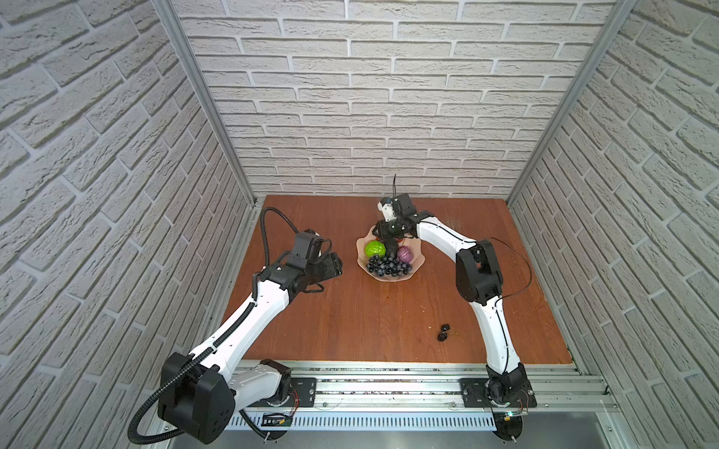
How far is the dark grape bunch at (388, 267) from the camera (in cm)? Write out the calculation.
Real size ≈ 16.2 cm
Edge pixels: (366, 264), (411, 270)
Apparent size = √((411 - 366)² + (270 - 264)²) = 45 px
Focal length ≈ 270 px
Depth = focal length · real size / apparent size = 270 · 16.2 / 45 = 97.2 cm
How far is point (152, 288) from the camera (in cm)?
69.1
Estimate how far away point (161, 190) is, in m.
0.717
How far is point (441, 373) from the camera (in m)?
0.805
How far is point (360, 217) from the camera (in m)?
1.185
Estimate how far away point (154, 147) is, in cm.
69.2
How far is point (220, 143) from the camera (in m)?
1.013
